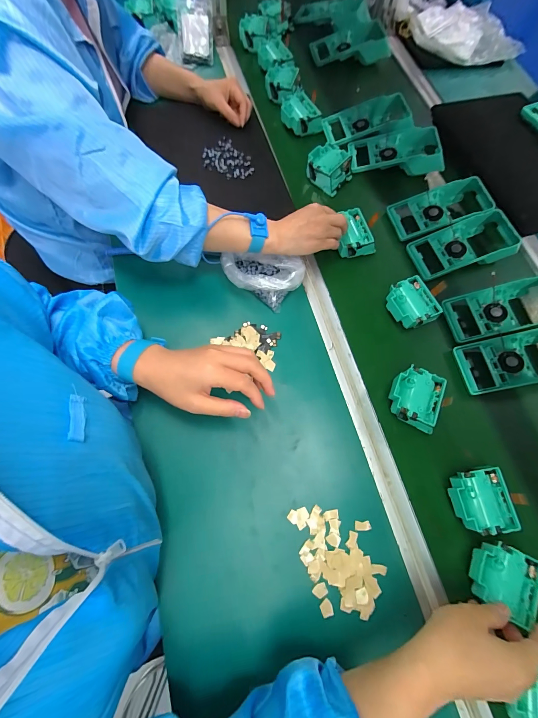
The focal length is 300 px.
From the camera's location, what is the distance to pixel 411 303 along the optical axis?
474 millimetres

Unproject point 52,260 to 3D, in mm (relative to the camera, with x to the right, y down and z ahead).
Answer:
(-428, -195, 586)

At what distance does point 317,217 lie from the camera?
45.3 cm

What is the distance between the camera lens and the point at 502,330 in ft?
1.572

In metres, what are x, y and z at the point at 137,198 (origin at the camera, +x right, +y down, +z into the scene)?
(-0.161, -0.196, 0.363)

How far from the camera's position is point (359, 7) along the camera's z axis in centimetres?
75.7

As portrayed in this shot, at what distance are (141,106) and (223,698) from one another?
98.0cm

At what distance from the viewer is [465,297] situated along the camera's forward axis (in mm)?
507

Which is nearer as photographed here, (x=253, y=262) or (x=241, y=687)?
(x=241, y=687)

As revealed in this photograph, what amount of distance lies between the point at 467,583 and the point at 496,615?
0.056m

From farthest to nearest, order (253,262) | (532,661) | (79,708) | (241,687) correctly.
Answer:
(253,262), (241,687), (532,661), (79,708)

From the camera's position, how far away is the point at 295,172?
0.696 m

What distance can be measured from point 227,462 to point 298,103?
73.7cm

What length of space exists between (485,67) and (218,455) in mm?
1201

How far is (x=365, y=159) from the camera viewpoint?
0.633 m

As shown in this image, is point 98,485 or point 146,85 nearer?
point 98,485

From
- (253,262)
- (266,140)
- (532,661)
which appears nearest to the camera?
(532,661)

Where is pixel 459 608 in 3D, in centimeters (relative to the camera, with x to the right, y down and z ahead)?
(20.0, 26.2, 31.2)

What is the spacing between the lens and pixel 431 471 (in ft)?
1.368

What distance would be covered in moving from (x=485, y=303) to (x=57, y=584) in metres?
0.653

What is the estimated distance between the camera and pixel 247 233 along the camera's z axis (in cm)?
42.9

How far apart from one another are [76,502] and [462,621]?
38.4 centimetres

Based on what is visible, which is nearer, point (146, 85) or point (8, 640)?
point (8, 640)
